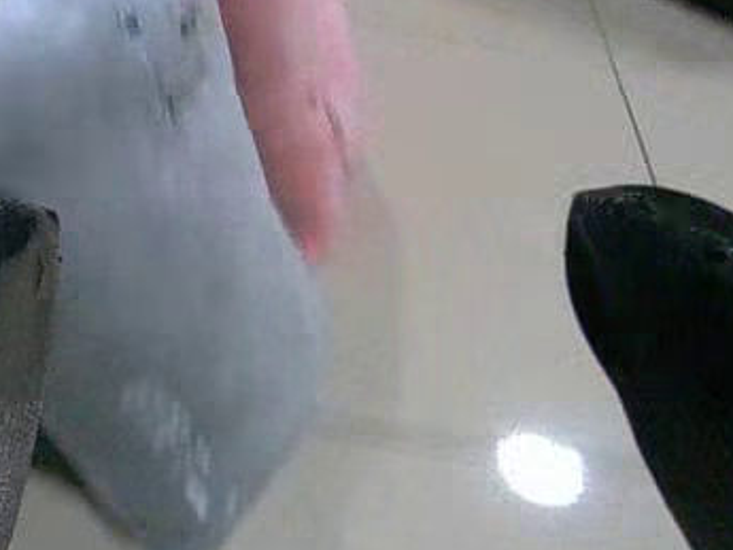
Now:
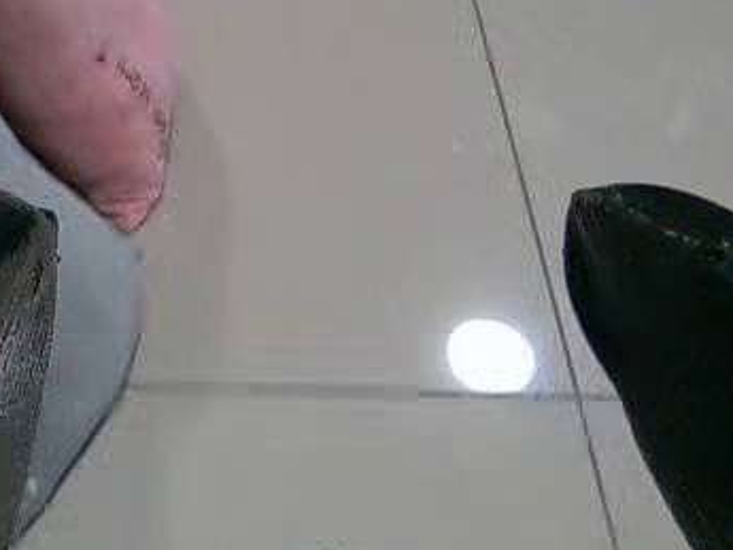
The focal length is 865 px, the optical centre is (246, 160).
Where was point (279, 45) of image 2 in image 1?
[439, 117]
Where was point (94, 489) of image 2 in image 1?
[276, 519]
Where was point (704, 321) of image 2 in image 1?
on the gripper
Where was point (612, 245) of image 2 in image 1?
on the gripper
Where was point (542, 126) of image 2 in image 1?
hidden
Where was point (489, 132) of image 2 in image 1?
hidden
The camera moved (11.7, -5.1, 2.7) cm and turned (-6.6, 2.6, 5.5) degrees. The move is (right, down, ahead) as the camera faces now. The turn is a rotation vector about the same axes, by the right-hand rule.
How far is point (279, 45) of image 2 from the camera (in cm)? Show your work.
Same point in image 1: (439, 117)
Lens distortion: small
Corrected for the turn = (439, 117) rotated by (6.6, -2.6, -5.5) degrees = (391, 0)
Shift in x = 391 - 279 = 112 px
Pixels from centre = 391 - 246 = 145 px
Depth = (focal length * move right - pixels from centre * move ahead) / shift = (865 * 11.7 - 145 * 2.7) / 112 = (10120.5 - 391.5) / 112 = 9729 / 112 = 86.9 cm
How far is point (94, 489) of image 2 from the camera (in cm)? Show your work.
Same point in image 1: (276, 519)
Lens distortion: small
Corrected for the turn = (276, 519) rotated by (6.6, -2.6, -5.5) degrees = (265, 404)
Shift in x = 265 - 94 = 171 px
Pixels from centre = 265 - 246 = 19 px
Depth = (focal length * move right - pixels from centre * move ahead) / shift = (865 * 11.7 - 19 * 2.7) / 171 = (10120.5 - 51.3) / 171 = 10069.2 / 171 = 58.9 cm
